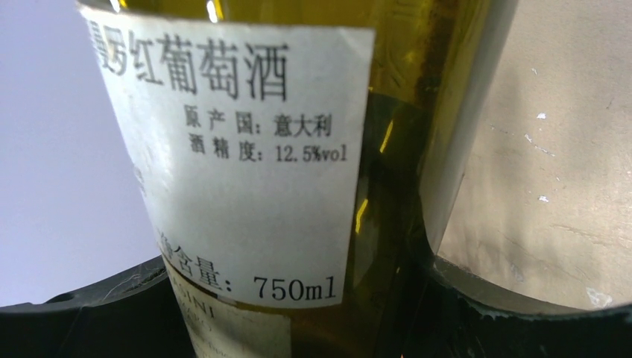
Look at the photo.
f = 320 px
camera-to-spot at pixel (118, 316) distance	67 mm
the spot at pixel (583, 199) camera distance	246 mm
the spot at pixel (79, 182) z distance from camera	549 mm
